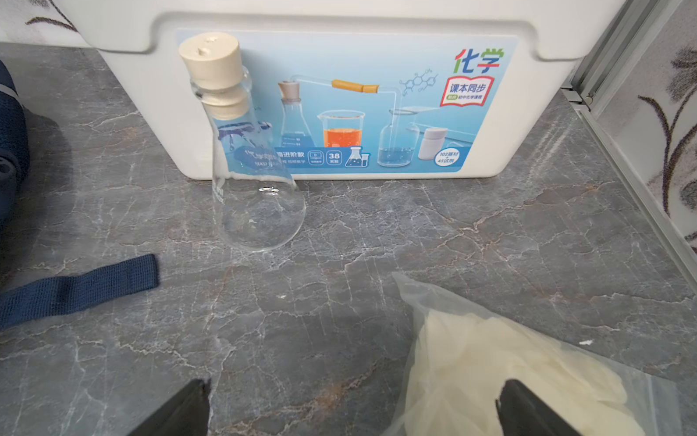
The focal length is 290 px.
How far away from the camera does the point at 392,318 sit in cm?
18.2

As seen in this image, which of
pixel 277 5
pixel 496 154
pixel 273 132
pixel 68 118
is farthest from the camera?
pixel 68 118

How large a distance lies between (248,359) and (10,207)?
0.637 ft

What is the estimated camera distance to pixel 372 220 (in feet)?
0.74

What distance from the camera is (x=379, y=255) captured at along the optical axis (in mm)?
207

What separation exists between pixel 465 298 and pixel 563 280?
71 millimetres

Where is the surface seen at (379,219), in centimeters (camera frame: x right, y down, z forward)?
(2.4, 0.2, 22.5)

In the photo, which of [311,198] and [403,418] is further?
[311,198]

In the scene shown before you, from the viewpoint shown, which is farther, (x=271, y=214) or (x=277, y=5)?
(x=271, y=214)

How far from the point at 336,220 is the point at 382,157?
0.180 ft

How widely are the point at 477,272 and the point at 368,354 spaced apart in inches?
3.61

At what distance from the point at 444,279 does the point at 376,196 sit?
0.08 m

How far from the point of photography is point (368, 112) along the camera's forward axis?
0.18 m

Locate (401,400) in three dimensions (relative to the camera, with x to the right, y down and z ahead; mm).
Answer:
(28, 91, 155)

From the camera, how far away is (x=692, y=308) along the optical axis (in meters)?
0.19

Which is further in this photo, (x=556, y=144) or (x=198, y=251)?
(x=556, y=144)

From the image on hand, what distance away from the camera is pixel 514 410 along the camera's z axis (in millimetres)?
86

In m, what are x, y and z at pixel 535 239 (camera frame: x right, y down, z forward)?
(0.138, 0.015, 0.218)

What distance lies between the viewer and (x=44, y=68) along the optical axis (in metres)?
0.33

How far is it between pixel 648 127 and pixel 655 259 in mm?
182

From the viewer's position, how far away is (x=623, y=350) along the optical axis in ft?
0.56

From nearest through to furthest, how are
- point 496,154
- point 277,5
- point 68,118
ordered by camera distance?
point 277,5, point 496,154, point 68,118

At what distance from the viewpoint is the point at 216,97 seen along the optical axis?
0.436ft
